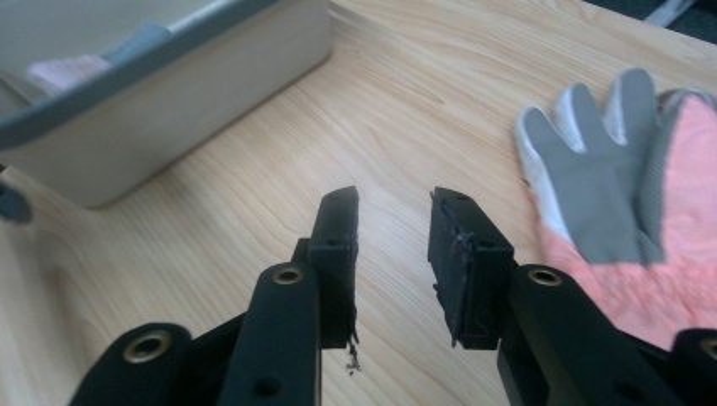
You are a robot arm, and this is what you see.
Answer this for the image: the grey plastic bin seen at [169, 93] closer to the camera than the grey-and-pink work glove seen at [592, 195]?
no
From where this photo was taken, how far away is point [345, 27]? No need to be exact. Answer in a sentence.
Relative to the camera, point [345, 27] sits at a depth of 357 millimeters.
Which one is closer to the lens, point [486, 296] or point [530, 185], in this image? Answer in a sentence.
Checking point [486, 296] against point [530, 185], the one with less depth is point [486, 296].
